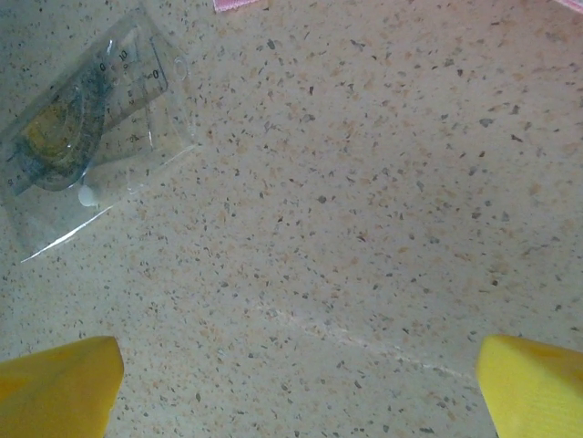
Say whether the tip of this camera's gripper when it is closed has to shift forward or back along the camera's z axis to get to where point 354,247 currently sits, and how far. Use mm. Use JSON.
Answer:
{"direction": "forward", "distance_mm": 64}

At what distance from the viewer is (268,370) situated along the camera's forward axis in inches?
7.18

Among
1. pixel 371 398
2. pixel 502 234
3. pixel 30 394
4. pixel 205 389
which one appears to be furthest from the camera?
pixel 205 389

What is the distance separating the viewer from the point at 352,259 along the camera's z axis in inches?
6.23

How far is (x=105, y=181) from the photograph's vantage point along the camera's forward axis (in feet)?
0.70

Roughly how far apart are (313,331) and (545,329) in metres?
0.09

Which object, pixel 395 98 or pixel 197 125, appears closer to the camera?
pixel 395 98

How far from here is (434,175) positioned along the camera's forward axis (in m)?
0.14

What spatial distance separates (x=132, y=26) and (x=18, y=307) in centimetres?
22.1

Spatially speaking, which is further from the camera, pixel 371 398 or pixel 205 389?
pixel 205 389

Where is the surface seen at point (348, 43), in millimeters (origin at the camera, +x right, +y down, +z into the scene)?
(23, -75, 148)

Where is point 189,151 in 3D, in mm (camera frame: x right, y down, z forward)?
(-54, -37, 187)

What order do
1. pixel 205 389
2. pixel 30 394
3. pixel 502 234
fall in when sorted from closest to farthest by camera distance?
pixel 30 394 → pixel 502 234 → pixel 205 389

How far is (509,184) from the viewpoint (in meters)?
0.13

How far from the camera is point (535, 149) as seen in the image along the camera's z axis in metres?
0.13

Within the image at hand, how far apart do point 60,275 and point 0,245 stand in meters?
0.07

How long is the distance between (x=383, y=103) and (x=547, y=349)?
0.10 metres

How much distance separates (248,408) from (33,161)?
21.3cm

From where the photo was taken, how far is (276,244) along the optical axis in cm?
17.2

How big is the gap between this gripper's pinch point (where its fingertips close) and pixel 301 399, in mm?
99

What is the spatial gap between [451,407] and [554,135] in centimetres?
11.3

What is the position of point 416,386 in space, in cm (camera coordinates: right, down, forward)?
(5.3, 7.0, 15.2)

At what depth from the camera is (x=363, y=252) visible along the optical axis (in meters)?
0.16

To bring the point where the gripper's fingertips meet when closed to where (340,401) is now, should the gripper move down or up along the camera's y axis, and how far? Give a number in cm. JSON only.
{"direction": "down", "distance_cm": 5.0}

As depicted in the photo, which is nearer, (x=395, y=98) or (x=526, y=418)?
(x=526, y=418)

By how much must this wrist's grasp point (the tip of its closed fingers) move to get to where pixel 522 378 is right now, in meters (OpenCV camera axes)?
(0.048, -0.001, -0.017)

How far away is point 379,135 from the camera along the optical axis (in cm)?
14.7
